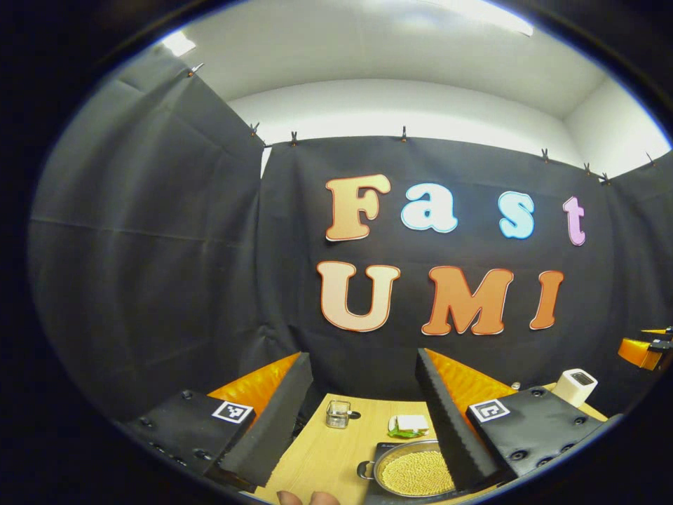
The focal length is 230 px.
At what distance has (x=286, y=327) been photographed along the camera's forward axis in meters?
0.95

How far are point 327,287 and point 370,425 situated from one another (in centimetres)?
64.1

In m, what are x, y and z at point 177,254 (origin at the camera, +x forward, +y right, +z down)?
(0.541, -0.469, 0.003)

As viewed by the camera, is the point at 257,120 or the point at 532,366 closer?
the point at 532,366

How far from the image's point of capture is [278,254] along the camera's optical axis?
99.1 centimetres

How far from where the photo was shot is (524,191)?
75.0 centimetres

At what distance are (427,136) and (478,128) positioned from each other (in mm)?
346

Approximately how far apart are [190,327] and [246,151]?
2.700 feet

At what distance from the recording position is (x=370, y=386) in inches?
31.67

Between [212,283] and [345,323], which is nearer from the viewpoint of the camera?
[212,283]

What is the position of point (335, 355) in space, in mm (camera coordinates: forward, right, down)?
(863, -15, 498)

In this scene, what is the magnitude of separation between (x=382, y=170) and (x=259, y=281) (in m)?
0.79

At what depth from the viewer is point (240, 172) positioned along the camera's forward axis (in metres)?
0.84

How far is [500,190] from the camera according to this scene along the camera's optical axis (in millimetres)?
778

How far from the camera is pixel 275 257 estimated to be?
99.0 cm

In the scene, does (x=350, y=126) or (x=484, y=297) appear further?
(x=350, y=126)

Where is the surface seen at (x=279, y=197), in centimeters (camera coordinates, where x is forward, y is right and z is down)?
(101.1, -27.4, -29.4)

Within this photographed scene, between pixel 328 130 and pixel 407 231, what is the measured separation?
0.78 meters

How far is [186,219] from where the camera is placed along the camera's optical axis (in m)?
0.57

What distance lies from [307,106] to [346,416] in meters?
1.77

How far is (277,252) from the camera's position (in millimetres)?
991
